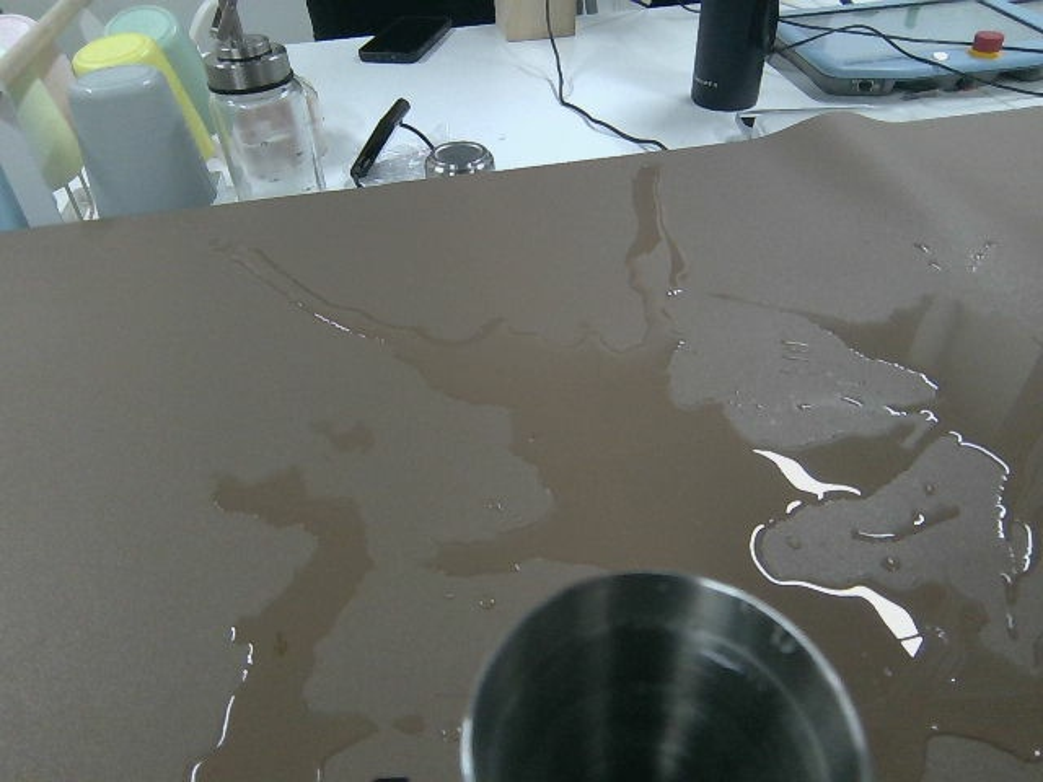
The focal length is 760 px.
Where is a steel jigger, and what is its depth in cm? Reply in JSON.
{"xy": [662, 685], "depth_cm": 11.5}
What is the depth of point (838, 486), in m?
0.269
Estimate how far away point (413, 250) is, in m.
0.402
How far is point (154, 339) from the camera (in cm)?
35.1
